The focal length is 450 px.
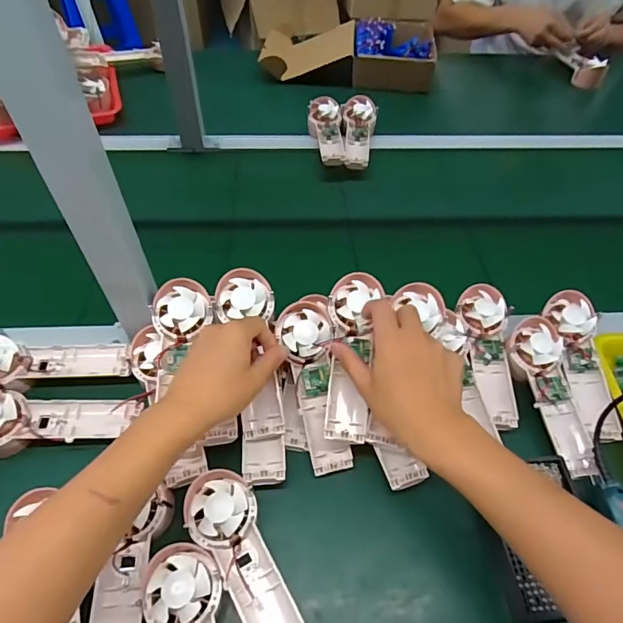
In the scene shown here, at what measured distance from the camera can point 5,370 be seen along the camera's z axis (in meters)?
0.490

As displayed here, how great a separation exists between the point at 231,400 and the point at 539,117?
119.7 cm

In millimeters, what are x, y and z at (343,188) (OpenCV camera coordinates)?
(56, -210, 765)

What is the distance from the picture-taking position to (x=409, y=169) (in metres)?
0.779

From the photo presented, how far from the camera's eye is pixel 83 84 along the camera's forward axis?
82.4cm

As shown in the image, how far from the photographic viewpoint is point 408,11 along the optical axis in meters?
2.061

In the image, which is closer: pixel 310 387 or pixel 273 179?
pixel 310 387

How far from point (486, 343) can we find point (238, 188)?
46.1 centimetres

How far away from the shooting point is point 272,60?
950 mm

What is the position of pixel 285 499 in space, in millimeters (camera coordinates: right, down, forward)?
(-26, 188, 449)

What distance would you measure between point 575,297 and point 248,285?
15.61 inches

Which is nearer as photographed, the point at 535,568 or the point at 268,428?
the point at 535,568

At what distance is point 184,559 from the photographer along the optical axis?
1.257 feet

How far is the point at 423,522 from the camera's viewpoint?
0.433 meters

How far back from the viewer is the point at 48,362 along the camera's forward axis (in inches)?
20.17

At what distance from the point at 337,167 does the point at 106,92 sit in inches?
18.68

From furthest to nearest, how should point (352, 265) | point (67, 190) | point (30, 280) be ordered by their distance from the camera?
1. point (30, 280)
2. point (352, 265)
3. point (67, 190)

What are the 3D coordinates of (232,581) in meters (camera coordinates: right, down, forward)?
(-0.066, 0.227, 0.377)

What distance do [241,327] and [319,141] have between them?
1.654ft

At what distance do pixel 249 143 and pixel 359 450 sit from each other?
59.5cm

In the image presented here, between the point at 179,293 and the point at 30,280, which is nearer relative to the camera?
the point at 179,293

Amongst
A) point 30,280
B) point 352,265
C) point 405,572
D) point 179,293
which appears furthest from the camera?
point 30,280

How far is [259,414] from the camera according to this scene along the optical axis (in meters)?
0.465
